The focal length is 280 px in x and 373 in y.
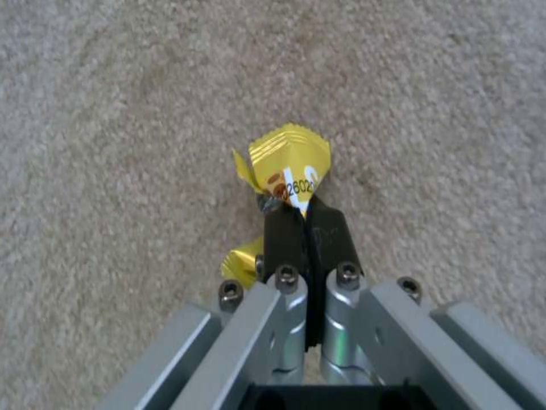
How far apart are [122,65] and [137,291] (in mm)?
78

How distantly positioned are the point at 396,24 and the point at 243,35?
6.6cm

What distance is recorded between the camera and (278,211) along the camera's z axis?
0.117 metres

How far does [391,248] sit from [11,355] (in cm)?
18.2

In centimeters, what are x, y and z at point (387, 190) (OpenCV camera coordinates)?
(5.1, -0.5, 12.4)

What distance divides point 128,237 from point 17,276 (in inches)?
2.28

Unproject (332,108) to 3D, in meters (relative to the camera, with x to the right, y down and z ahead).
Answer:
(0.026, -0.033, 0.122)

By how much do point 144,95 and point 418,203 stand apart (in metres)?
0.128

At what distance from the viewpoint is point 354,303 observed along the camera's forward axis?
0.087 metres

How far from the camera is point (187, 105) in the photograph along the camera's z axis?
125 millimetres

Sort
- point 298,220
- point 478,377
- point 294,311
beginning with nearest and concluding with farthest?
point 478,377
point 294,311
point 298,220

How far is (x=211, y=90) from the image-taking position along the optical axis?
0.124 metres

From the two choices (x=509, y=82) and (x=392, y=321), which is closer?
(x=392, y=321)

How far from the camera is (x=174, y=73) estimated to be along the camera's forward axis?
124 mm

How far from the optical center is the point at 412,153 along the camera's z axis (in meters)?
0.122

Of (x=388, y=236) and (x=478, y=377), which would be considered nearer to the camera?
(x=478, y=377)

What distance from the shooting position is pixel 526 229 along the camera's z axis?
0.119m

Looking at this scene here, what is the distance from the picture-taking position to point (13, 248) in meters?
0.133

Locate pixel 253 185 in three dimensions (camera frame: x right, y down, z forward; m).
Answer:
(-0.009, -0.007, 0.123)

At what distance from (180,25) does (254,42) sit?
3.4 cm

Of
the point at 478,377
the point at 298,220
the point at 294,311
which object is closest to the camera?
the point at 478,377

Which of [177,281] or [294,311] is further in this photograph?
[177,281]

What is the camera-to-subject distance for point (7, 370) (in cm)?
13.2
